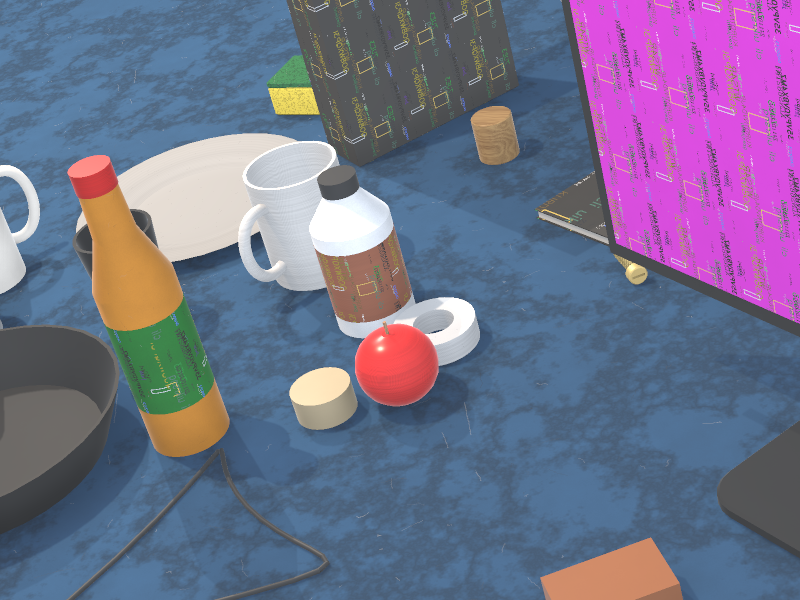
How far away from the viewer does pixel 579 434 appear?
1099mm

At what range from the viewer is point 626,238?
108.8cm

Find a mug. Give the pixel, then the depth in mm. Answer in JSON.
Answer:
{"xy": [286, 212], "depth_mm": 1302}

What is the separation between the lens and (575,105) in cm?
150.9

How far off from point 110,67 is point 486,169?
609mm

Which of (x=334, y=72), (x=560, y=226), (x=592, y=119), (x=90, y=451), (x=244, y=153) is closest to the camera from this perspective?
(x=592, y=119)

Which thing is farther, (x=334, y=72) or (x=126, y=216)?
(x=334, y=72)

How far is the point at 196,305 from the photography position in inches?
53.78

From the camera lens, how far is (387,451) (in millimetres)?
1134

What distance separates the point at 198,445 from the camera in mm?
1184

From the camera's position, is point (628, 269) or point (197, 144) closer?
point (628, 269)

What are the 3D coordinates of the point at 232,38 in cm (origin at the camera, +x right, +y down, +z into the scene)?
(-19.3, -30.1, 185.3)

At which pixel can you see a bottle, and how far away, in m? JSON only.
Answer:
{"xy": [148, 320], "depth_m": 1.124}

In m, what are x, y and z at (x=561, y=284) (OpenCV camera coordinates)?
(0.126, -0.012, 1.260)

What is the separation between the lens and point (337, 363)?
4.074ft

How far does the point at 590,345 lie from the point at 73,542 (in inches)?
15.64

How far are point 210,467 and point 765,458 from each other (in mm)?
398

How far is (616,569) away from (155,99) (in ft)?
3.211

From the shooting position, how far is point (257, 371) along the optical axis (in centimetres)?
125.9
